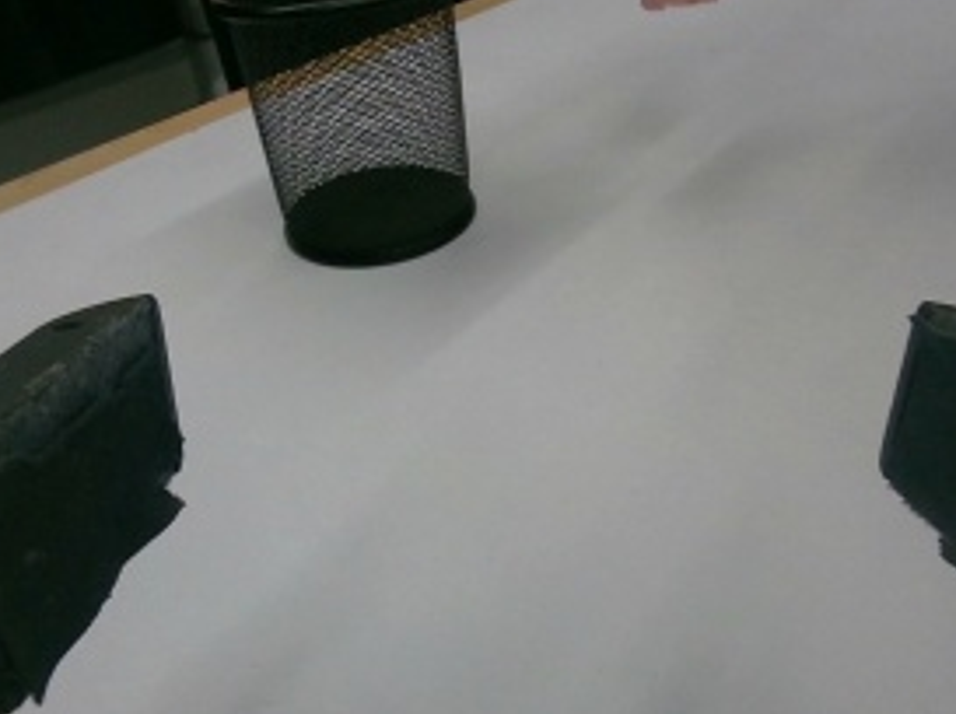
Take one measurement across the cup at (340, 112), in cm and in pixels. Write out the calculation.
True span ≈ 7.7 cm
Endpoints: (260, 126), (460, 92)
Span in pixels = √((460 − 260)² + (126 − 92)²) = 203 px
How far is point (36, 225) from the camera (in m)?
0.373
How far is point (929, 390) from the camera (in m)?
0.081
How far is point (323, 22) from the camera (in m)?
0.248
